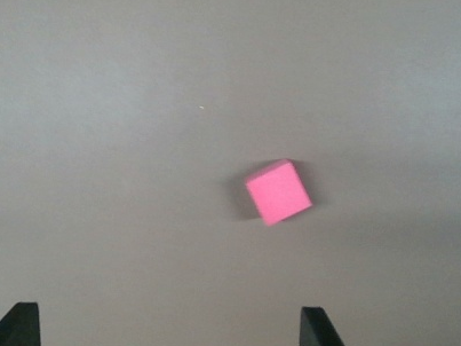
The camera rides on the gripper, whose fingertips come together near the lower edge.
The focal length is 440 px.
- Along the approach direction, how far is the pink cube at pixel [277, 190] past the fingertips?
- 0.373 metres
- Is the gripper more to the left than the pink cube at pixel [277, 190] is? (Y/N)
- Y
